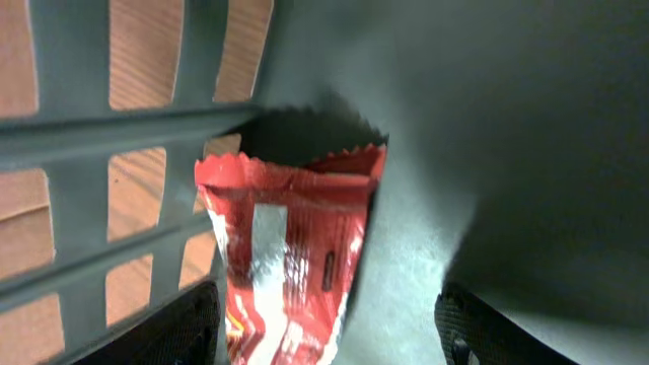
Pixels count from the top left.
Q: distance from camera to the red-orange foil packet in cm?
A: approx. 9.3 cm
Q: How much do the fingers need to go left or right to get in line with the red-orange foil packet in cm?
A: left: 1.0 cm
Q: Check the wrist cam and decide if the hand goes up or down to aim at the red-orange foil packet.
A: up
